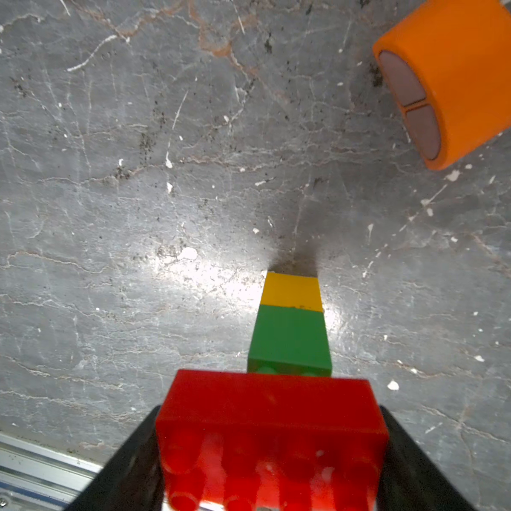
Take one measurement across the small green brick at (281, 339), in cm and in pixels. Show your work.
Real size ≈ 3.0 cm
Endpoints: (252, 338), (328, 342)
Size in pixels = √((328 - 252)² + (342 - 338)²) = 76 px
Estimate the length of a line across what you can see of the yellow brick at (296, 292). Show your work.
Real size ≈ 3.0 cm
Endpoints: (264, 288), (320, 295)
Size in pixels = √((320 - 264)² + (295 - 288)²) = 56 px
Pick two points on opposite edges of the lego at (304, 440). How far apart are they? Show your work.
Real size ≈ 6.3 cm
Endpoints: (158, 440), (387, 440)
Size in pixels = 387 - 158 = 229 px
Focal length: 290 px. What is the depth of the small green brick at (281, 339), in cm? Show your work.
Depth = focal length × real size / size in pixels = 290 × 3.0 / 76 = 11.4 cm
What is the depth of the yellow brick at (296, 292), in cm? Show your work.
Depth = focal length × real size / size in pixels = 290 × 3.0 / 56 = 15.5 cm
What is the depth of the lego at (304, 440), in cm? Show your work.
Depth = focal length × real size / size in pixels = 290 × 6.3 / 229 = 8.0 cm
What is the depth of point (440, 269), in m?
0.168
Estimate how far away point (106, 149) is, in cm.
16.3
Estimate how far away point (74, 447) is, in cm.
24.5
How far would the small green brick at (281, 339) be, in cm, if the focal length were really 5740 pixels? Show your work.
Depth = focal length × real size / size in pixels = 5740 × 3.0 / 76 = 226.6 cm
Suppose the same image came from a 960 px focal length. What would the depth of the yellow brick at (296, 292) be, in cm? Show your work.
Depth = focal length × real size / size in pixels = 960 × 3.0 / 56 = 51.4 cm
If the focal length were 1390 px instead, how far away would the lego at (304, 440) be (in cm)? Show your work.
Depth = focal length × real size / size in pixels = 1390 × 6.3 / 229 = 38.2 cm
